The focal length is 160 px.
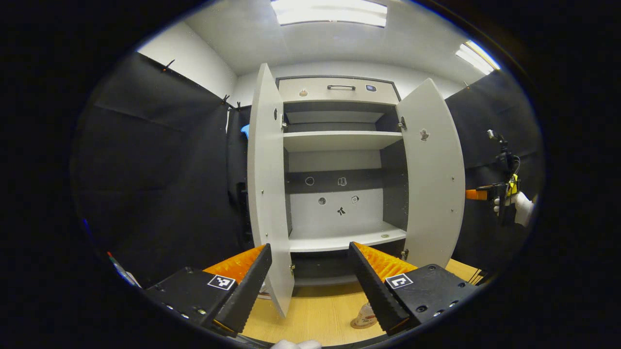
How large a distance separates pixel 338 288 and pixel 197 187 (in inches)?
37.93

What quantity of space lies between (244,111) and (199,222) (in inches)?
38.06

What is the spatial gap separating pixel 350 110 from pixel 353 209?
499 mm

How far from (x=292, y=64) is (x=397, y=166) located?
180.6 centimetres

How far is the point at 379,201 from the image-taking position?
69.1 cm

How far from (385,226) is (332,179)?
361mm

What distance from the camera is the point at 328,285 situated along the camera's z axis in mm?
549

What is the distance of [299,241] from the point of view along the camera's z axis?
52.1 centimetres

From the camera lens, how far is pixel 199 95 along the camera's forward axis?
0.63 m

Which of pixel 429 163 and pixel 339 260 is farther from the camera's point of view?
pixel 339 260

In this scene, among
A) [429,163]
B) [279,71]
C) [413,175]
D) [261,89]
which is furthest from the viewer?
[279,71]

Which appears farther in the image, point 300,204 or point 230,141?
point 230,141

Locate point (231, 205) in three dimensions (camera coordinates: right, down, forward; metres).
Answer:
(-0.576, 0.247, 0.995)

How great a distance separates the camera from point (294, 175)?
691 mm

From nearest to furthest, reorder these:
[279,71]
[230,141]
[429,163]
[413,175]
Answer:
[429,163] → [413,175] → [230,141] → [279,71]

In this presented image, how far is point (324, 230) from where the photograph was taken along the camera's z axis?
2.186 feet

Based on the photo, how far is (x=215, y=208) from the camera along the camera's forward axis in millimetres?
824

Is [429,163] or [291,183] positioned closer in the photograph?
[429,163]

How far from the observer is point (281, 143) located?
0.44 metres

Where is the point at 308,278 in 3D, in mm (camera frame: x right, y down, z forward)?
(-9, 543, 562)

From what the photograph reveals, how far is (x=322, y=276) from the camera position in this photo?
0.57m

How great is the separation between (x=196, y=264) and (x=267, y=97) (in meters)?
0.98

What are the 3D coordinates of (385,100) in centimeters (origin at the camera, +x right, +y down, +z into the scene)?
(29.5, -33.8, 48.2)
